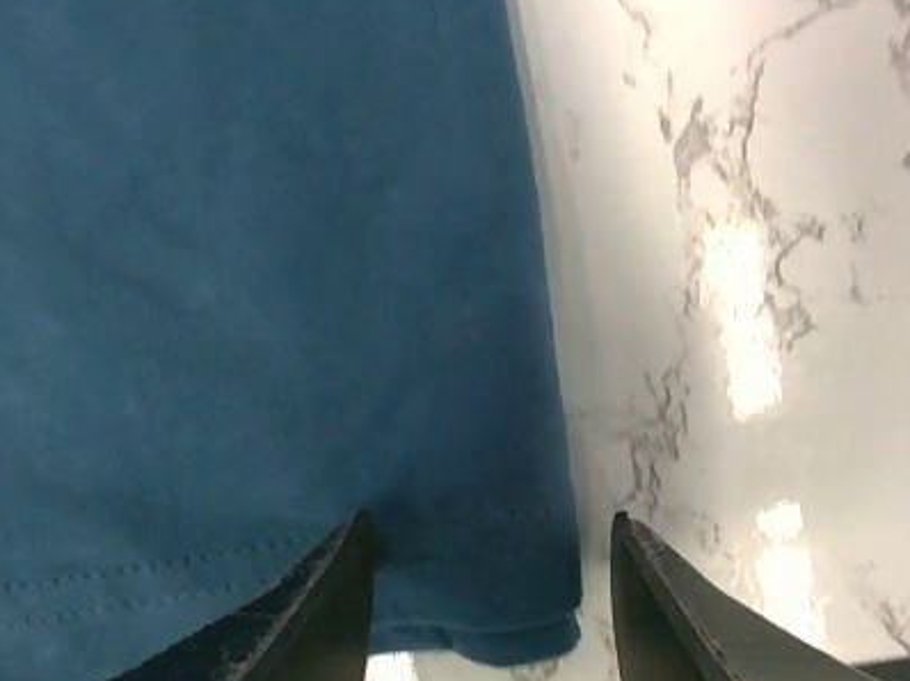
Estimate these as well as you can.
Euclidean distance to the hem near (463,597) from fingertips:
1 centimetre
